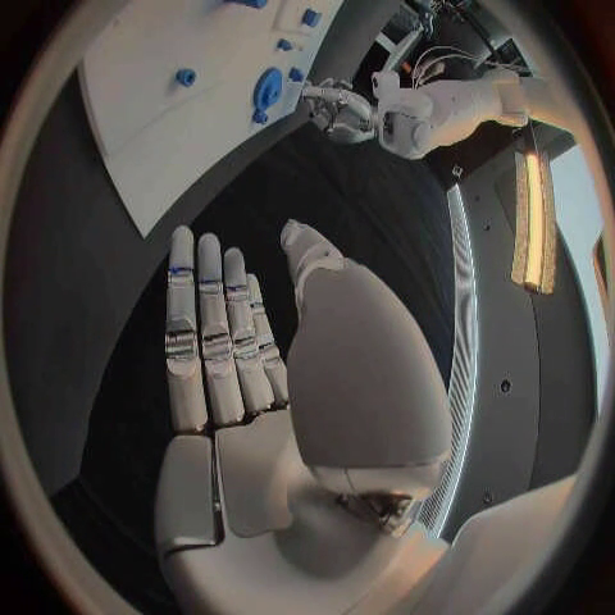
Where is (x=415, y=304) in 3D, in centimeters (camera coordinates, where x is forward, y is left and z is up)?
(91.1, -67.8, 1.7)

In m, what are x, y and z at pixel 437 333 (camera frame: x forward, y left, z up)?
(0.993, -0.945, -0.147)

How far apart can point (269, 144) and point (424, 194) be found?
1822 mm

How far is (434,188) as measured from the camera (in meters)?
1.649

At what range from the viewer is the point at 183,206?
220 millimetres

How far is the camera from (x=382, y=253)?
0.858 meters

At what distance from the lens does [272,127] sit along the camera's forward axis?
316 millimetres

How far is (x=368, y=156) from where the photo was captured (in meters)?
1.047

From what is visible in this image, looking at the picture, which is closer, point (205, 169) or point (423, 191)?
point (205, 169)

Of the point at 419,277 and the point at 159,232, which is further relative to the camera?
the point at 419,277

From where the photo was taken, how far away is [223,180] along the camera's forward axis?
0.284m

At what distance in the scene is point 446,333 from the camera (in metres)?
1.063

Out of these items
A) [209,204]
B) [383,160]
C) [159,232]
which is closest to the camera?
[159,232]

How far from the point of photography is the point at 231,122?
0.184 meters

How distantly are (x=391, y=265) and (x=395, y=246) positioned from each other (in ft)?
0.454

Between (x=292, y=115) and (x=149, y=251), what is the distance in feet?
1.408

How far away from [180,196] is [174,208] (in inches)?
0.63

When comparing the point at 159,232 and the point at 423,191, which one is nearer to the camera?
the point at 159,232

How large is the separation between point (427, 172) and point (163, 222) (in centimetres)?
272.3

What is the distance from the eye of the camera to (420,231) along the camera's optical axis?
114.5cm

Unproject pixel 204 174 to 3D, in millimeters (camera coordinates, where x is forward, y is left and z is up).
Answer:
(226, 162, 175)

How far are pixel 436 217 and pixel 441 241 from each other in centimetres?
26.4

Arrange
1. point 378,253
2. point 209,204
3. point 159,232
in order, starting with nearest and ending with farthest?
point 159,232, point 209,204, point 378,253
